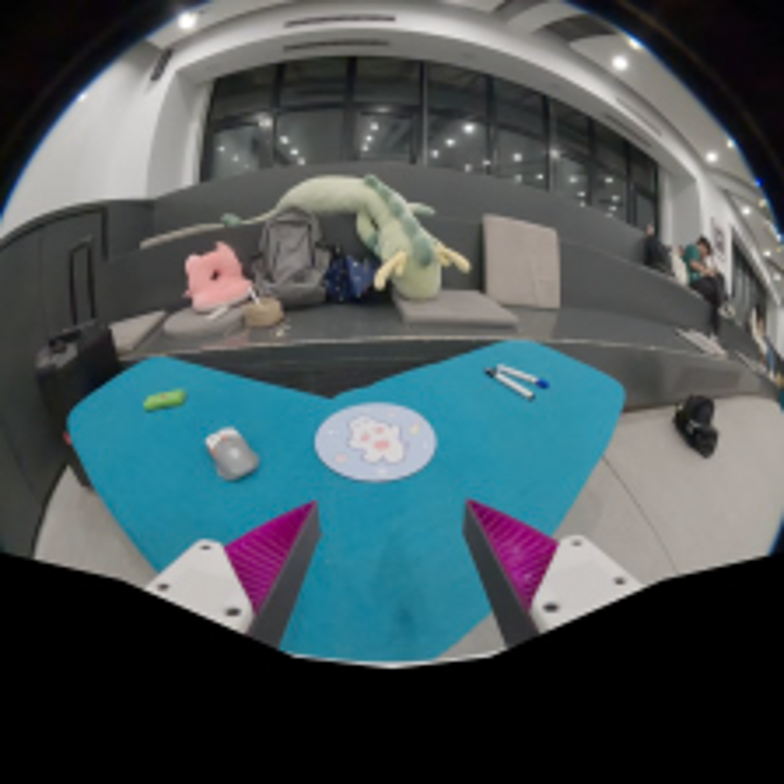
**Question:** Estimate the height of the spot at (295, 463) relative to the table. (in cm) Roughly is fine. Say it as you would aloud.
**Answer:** Zero centimetres

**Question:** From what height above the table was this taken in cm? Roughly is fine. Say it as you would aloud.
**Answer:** Thirty-three centimetres

